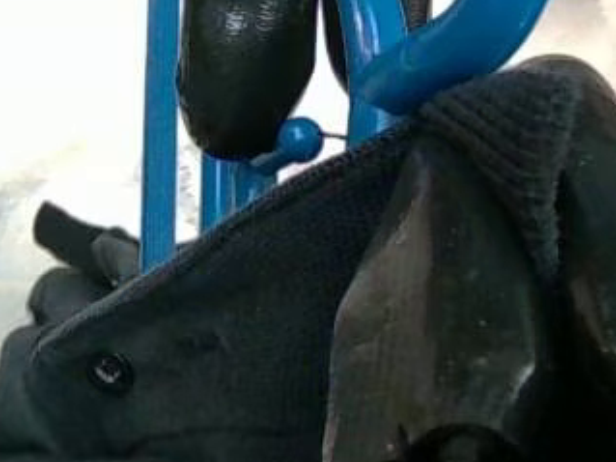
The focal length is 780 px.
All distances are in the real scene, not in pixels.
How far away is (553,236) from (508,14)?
0.025 metres

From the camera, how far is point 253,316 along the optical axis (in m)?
0.106

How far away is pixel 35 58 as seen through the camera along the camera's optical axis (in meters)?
0.866

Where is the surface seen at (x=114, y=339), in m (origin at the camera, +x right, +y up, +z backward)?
(-0.028, -0.016, -0.126)

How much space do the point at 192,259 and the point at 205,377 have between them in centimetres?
1.9

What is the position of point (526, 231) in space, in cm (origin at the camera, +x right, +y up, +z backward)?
(1.7, 0.0, -6.0)

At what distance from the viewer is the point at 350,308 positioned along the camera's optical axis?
0.212ft

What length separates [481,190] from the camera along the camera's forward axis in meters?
0.062

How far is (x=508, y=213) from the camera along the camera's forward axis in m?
0.061

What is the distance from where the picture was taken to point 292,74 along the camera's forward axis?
112 mm

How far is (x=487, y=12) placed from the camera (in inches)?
2.86

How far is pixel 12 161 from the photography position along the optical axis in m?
0.836

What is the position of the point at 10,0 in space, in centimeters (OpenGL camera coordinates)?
(-31.2, 24.5, -87.2)

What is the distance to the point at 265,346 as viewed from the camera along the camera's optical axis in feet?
0.350
